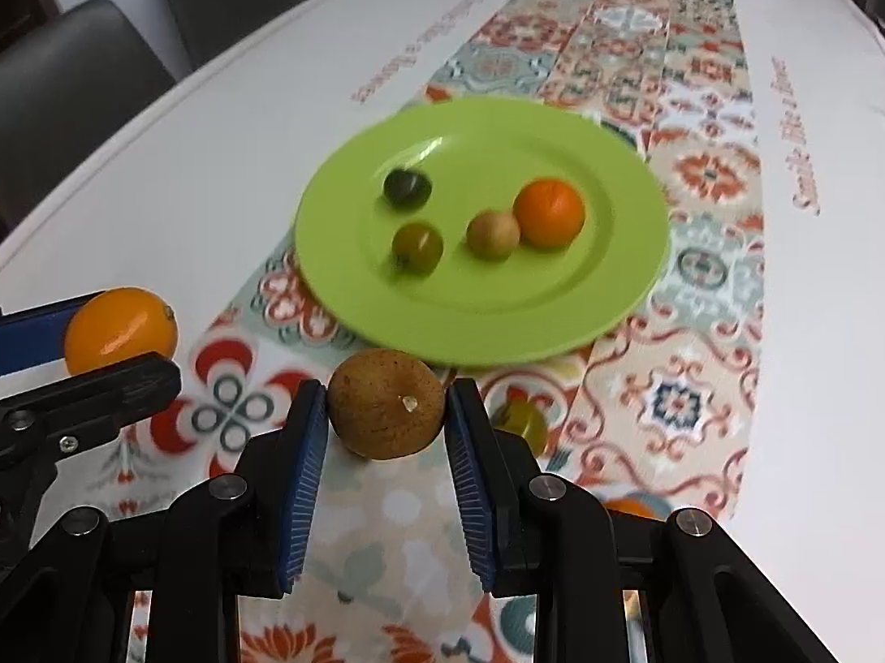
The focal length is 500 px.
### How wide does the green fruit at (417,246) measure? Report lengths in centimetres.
About 2.6 cm.

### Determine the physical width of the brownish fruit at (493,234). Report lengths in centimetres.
About 2.9 cm.

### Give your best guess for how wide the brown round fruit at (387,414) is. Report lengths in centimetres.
About 2.6 cm.

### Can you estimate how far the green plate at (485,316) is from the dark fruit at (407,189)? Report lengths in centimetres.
About 9.6 cm.

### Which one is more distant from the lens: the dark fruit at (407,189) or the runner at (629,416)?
The dark fruit.

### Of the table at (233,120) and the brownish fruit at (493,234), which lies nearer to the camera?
The brownish fruit.

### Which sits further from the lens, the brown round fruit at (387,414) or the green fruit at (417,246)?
The green fruit.

